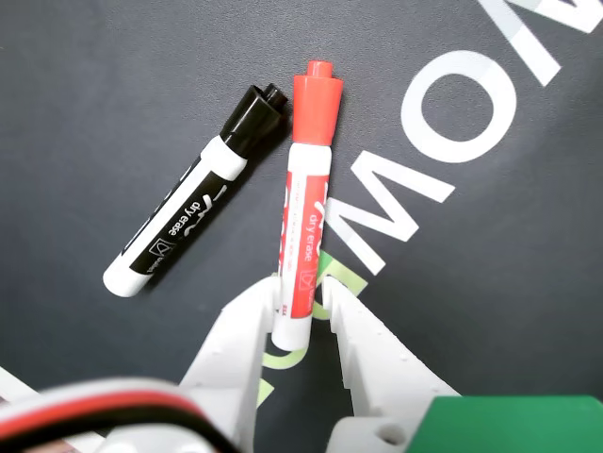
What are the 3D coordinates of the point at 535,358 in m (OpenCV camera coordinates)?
(0.134, 0.073, 0.126)

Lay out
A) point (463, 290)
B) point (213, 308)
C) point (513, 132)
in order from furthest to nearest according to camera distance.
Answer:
point (213, 308), point (463, 290), point (513, 132)

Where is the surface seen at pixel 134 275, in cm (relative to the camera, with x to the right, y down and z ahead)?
(-8.9, 2.7, 12.8)

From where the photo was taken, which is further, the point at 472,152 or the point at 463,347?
the point at 463,347

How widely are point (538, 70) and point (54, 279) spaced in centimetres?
29.2

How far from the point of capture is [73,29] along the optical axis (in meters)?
0.110

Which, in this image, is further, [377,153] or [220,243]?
[220,243]

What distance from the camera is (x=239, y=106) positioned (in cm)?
9.8

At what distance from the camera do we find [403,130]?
0.105 metres

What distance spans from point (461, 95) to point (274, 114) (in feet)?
0.261

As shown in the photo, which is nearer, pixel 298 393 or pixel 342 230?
pixel 342 230

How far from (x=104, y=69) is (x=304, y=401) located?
0.229 m

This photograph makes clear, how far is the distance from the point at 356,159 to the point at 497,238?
79 mm

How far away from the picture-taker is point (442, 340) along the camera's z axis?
13.1cm

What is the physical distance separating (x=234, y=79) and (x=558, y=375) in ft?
0.774

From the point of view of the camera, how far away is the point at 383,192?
4.47 inches

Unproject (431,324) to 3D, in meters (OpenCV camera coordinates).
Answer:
(0.076, 0.054, 0.129)

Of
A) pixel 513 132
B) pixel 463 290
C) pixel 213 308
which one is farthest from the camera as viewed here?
pixel 213 308

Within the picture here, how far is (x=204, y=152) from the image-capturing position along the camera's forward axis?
0.107m

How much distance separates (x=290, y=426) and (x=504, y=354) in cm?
14.7

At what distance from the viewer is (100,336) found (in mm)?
170

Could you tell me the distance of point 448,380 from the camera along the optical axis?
0.454ft

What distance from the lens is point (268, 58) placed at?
4.07 inches
